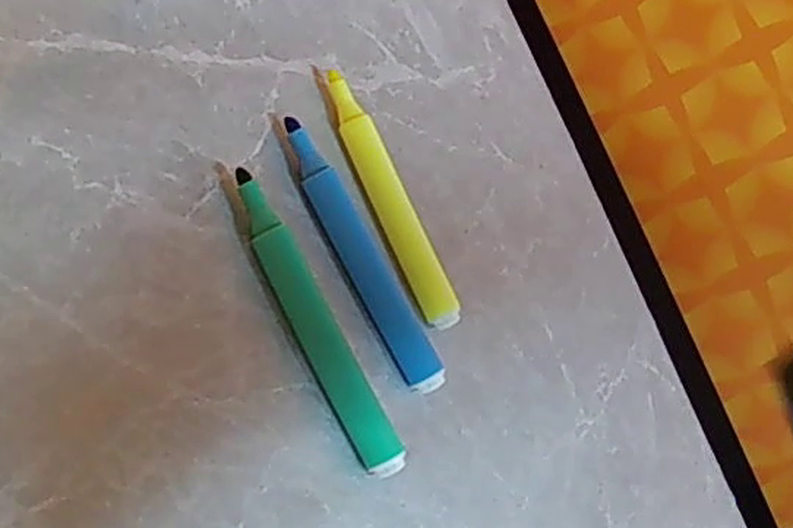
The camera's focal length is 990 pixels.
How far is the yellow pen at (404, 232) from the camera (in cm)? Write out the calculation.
Physical size: about 12.2 cm
Edges: (327, 71), (448, 325)
Size in pixels = sqrt((448 - 327)^2 + (325 - 71)^2) = 281 px
Depth = focal length * physical size / size in pixels = 990 * 12.2 / 281 = 43.0 cm
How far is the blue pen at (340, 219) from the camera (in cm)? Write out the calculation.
Physical size: about 12.3 cm
Edges: (285, 118), (433, 388)
Size in pixels = sqrt((433 - 285)^2 + (388 - 118)^2) = 308 px
Depth = focal length * physical size / size in pixels = 990 * 12.3 / 308 = 39.5 cm
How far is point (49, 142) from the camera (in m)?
0.276
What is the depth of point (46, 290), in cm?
25.3
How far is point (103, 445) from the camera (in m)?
0.249
